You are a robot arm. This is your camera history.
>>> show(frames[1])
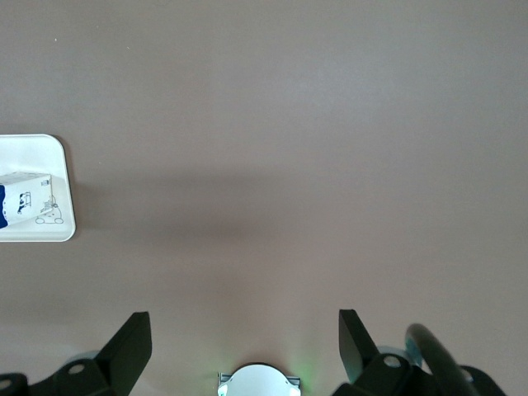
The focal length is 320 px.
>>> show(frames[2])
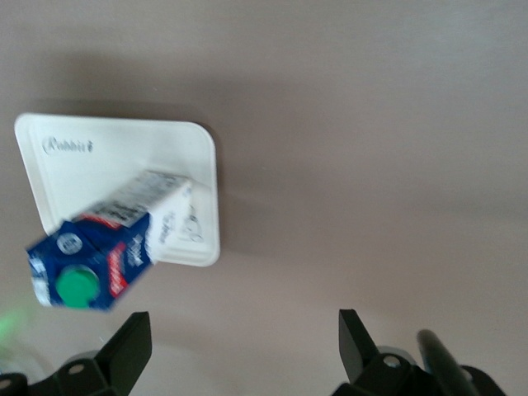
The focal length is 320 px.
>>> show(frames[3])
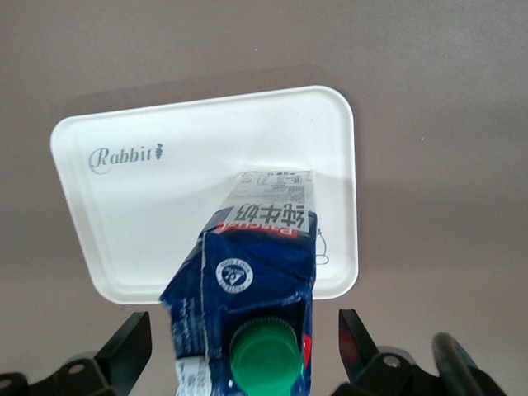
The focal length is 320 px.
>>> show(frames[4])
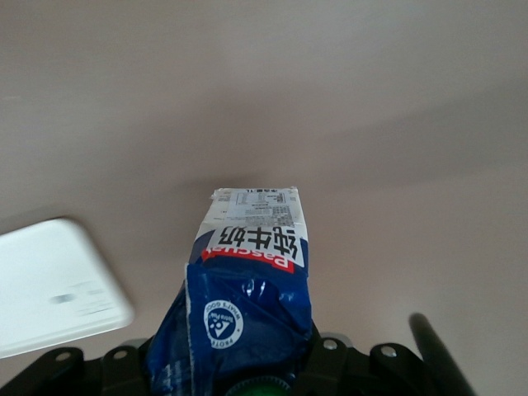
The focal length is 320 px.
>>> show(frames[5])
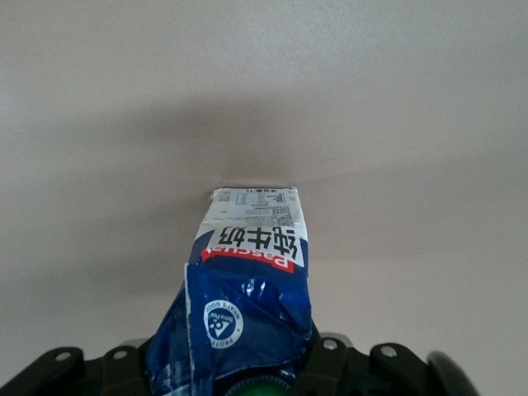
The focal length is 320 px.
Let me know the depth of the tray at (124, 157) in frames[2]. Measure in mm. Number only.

451

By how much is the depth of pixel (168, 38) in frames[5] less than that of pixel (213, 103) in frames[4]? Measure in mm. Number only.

169

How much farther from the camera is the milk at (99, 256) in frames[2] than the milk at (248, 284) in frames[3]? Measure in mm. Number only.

141

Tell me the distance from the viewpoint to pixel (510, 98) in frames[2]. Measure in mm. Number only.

333

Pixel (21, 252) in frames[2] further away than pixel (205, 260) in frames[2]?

Yes

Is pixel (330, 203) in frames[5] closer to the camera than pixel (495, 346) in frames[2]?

Yes

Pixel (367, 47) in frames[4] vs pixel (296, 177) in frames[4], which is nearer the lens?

pixel (367, 47) in frames[4]

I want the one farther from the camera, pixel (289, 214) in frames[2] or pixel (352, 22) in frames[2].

pixel (289, 214) in frames[2]

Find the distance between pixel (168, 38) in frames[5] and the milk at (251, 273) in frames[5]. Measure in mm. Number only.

197

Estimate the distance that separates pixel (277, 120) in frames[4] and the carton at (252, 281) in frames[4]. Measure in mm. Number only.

318

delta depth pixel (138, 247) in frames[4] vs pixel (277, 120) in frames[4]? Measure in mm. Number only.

82

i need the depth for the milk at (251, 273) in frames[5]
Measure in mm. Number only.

138

